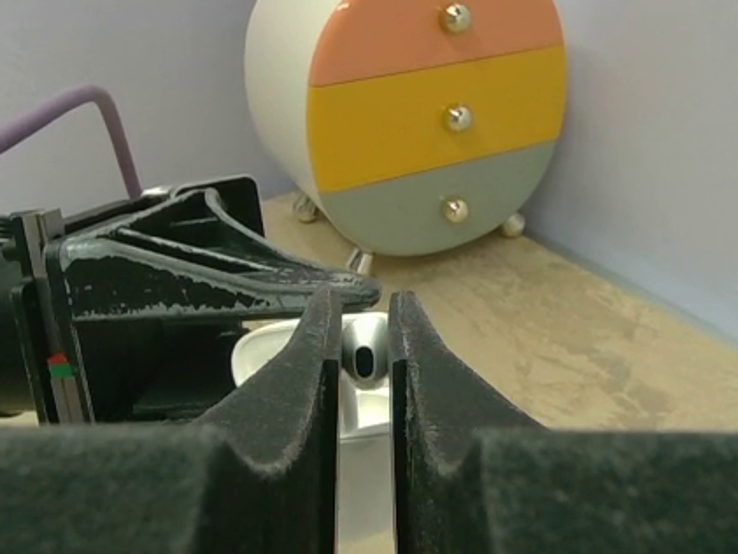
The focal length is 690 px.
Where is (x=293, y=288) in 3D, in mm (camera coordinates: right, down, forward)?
(-19, 3, 174)

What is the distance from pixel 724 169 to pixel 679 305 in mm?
120

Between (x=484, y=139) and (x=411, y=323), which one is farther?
(x=484, y=139)

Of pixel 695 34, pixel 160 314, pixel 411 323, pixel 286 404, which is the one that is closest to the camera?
pixel 286 404

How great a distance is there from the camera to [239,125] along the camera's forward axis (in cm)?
70.7

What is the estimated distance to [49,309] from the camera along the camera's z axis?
0.611 feet

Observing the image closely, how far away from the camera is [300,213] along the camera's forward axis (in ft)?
2.19

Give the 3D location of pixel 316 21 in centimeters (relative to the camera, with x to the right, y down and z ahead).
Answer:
(-3.7, -17.8, 46.8)

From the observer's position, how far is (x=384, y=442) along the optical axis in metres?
0.15

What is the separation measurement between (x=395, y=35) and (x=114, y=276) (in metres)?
0.35

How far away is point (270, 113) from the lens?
0.55 meters

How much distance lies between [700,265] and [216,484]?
54.8 cm

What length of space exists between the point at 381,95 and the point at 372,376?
0.37m

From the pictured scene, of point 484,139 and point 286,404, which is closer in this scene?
point 286,404

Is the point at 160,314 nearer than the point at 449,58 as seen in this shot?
Yes

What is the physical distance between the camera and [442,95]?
1.660 ft

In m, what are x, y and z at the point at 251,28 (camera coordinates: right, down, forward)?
(-0.101, -0.214, 0.580)

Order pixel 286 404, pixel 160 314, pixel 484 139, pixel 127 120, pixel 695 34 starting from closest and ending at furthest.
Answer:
pixel 286 404 → pixel 160 314 → pixel 695 34 → pixel 484 139 → pixel 127 120

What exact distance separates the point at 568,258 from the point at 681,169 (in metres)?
0.14

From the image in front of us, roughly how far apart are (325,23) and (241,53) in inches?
9.62

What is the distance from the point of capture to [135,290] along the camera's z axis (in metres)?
0.17

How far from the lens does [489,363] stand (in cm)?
48.7

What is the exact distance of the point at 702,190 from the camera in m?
0.50
